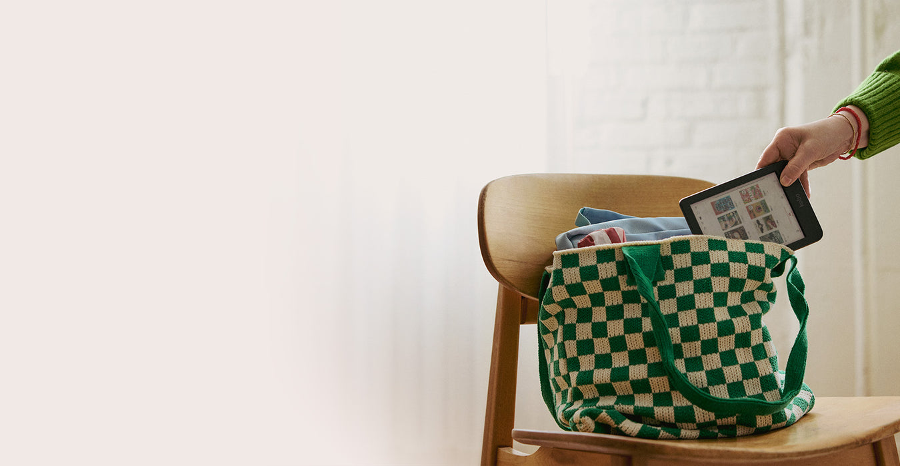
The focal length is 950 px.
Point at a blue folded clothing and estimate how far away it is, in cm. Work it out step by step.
Position in the image: (623, 222)
Edge pixels: (556, 238), (686, 226)
Size in pixels = √((686 - 556)² + (238 - 226)²) = 131 px
True size ≈ 18.9 cm
Depth = focal length · true size / size in pixels = 950 · 18.9 / 131 = 137.1 cm
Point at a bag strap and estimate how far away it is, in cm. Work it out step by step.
Position in the image: (663, 339)
Edge pixels: (622, 251), (800, 388)
Size in pixels = √((800 - 622)² + (388 - 251)²) = 225 px
True size ≈ 27.1 cm
Depth = focal length · true size / size in pixels = 950 · 27.1 / 225 = 114.4 cm
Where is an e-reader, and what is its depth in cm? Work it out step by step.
Position in the image: (754, 209)
Edge pixels: (679, 204), (814, 215)
Size in pixels = √((814 - 679)² + (215 - 204)²) = 135 px
True size ≈ 18.1 cm
Depth = focal length · true size / size in pixels = 950 · 18.1 / 135 = 127.4 cm
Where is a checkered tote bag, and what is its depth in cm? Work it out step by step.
Position in the image: (671, 337)
Edge pixels: (538, 335), (805, 343)
Size in pixels = √((805 - 538)² + (343 - 335)²) = 267 px
True size ≈ 33.2 cm
Depth = focal length · true size / size in pixels = 950 · 33.2 / 267 = 118.1 cm
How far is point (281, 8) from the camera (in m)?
1.888
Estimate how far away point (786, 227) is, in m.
1.268
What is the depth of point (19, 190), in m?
1.803
